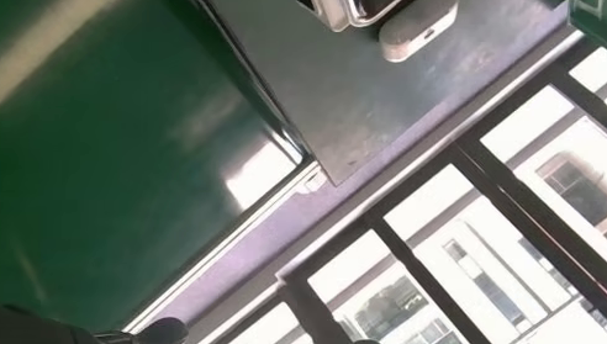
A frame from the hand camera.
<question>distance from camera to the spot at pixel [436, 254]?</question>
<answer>about 2.40 meters</answer>
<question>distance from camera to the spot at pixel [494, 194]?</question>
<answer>about 2.40 meters</answer>
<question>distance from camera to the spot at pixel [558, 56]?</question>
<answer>about 2.49 meters</answer>
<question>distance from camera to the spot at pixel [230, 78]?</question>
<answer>about 0.53 meters</answer>
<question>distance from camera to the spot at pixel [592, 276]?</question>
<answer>about 2.17 meters</answer>
